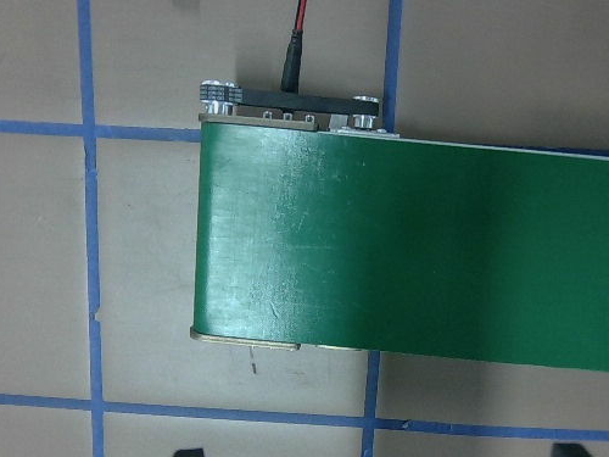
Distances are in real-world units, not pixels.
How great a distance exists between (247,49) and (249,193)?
127 mm

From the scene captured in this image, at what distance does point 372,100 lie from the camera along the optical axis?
40.6 cm

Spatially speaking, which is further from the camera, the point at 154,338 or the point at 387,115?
the point at 154,338

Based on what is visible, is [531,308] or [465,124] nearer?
[531,308]

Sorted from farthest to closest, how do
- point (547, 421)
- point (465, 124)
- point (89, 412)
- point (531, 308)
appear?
point (89, 412) > point (547, 421) > point (465, 124) > point (531, 308)

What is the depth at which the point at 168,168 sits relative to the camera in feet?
1.53

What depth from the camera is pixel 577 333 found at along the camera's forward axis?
38.7cm

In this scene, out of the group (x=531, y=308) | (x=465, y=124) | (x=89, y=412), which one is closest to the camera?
(x=531, y=308)

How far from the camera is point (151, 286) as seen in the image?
1.583 feet

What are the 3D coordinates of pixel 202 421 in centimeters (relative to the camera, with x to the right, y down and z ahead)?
(-9.0, 17.1, 49.8)

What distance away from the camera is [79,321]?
1.614ft

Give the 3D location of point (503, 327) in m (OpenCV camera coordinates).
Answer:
(0.141, 0.070, 0.391)

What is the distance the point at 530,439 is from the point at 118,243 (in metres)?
0.39

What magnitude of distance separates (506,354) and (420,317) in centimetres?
6.7

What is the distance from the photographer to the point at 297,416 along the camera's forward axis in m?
0.49

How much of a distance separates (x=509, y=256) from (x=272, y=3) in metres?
0.26

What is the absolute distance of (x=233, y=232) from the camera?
0.40 meters

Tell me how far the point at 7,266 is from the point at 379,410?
341 mm

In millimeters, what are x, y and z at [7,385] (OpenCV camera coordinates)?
(-263, 140, 506)

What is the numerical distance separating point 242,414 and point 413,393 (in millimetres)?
151

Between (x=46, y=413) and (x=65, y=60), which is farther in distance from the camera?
(x=46, y=413)

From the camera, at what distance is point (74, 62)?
18.07 inches

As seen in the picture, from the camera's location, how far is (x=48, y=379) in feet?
1.65
